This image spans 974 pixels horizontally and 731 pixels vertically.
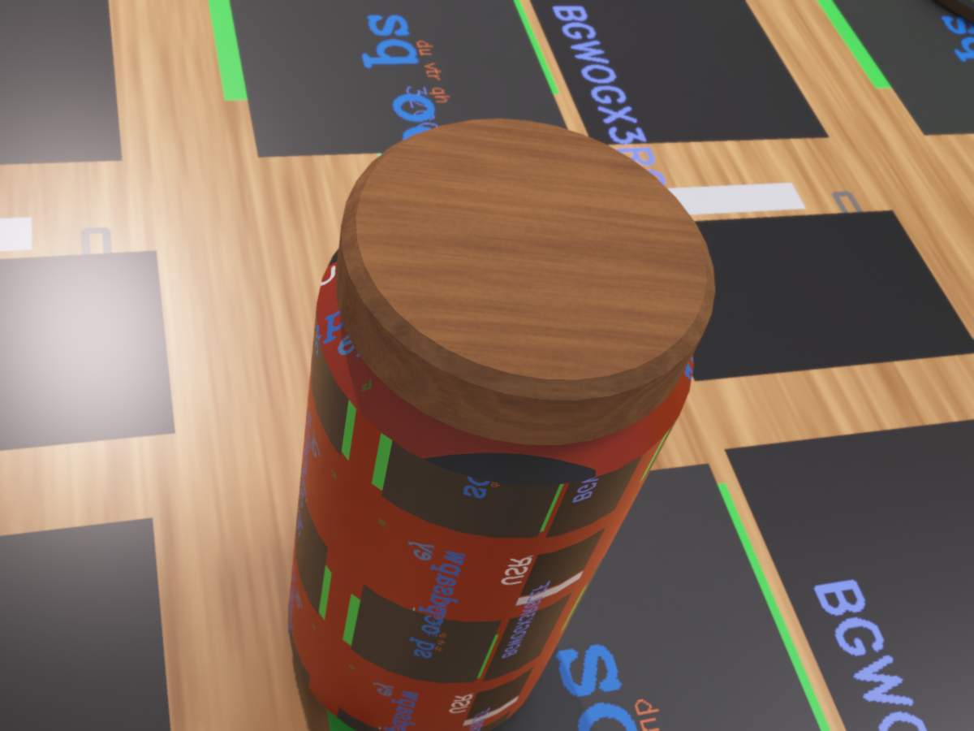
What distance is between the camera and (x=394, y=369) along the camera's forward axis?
160mm

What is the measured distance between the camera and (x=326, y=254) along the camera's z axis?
345mm

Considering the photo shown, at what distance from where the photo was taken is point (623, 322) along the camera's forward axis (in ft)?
0.532

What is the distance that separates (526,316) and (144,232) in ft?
0.690

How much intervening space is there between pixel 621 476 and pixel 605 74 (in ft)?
0.927

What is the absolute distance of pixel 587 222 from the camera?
174 mm

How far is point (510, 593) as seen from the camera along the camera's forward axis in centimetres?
19.4

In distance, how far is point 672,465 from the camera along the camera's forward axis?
31.9 cm

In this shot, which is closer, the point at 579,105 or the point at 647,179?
the point at 647,179

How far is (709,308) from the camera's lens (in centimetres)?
16.9

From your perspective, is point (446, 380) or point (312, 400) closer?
point (446, 380)

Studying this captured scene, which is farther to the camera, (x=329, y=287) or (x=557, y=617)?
(x=557, y=617)

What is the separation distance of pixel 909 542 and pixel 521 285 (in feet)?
0.659

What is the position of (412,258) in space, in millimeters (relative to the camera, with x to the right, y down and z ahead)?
(-11, -15, 163)

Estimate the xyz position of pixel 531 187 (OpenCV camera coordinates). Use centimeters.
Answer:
(0.7, -2.8, 17.6)

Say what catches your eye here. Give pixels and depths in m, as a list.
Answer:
- jar (481,413): 0.158 m

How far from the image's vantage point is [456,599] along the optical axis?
0.640ft

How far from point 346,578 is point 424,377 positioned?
6.4 cm
